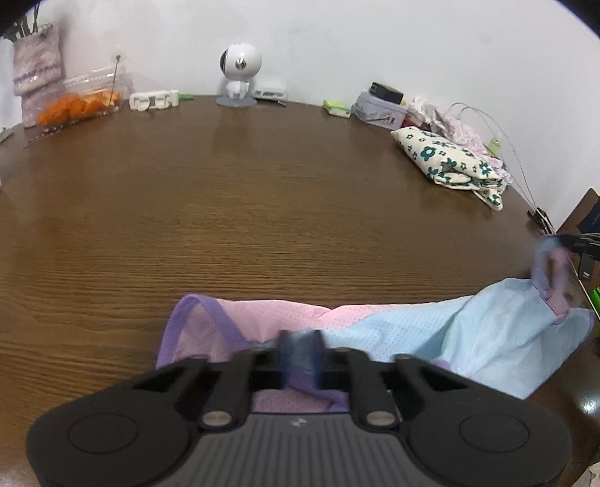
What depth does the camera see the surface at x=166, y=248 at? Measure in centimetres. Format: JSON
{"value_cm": 20.3}
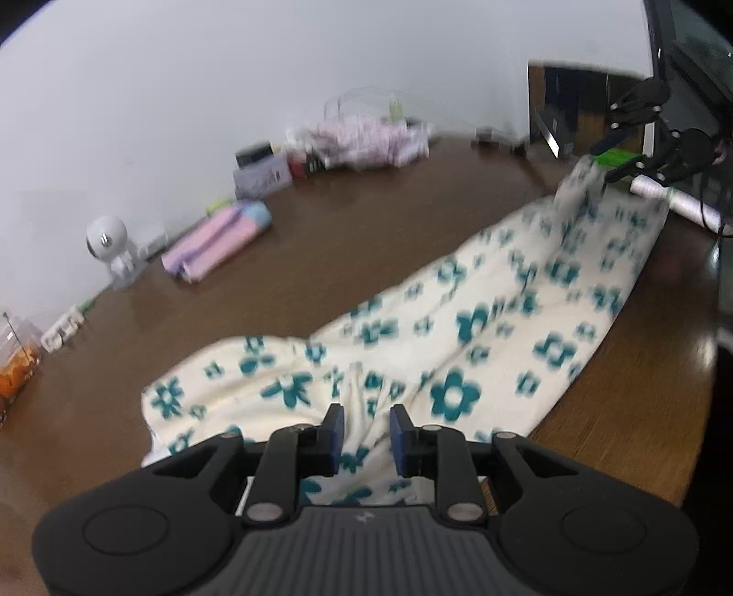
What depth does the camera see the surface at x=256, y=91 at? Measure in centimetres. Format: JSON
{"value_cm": 56.7}
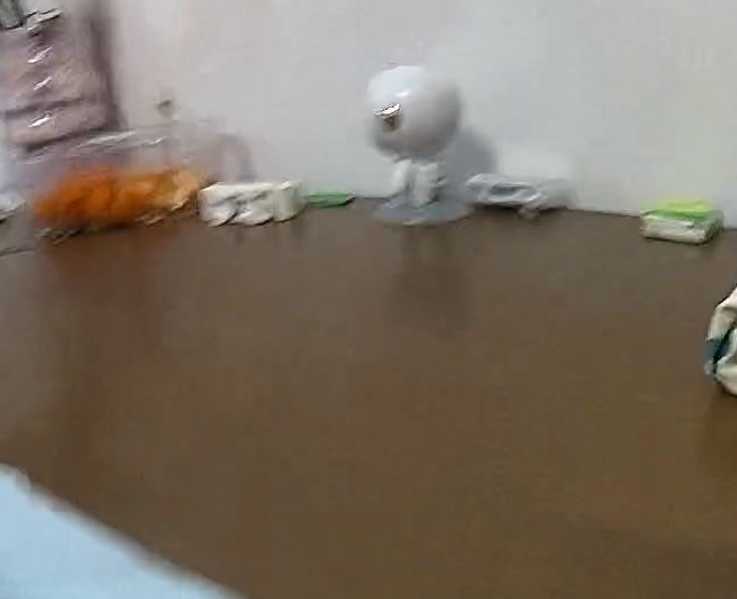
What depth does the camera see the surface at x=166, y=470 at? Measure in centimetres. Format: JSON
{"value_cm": 36.2}
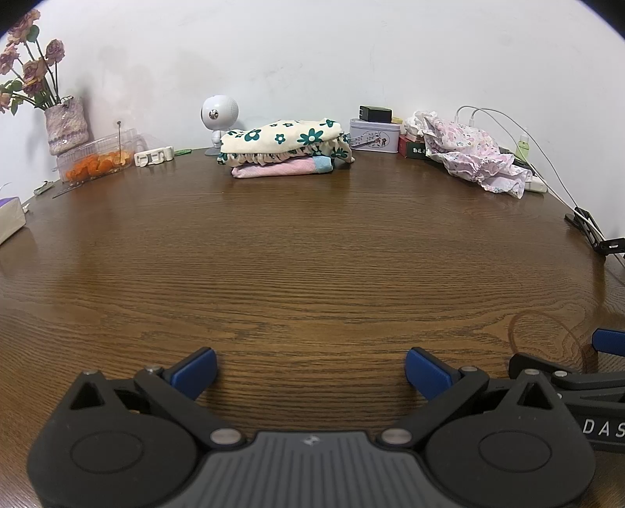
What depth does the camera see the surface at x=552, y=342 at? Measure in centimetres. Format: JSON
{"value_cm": 16.1}
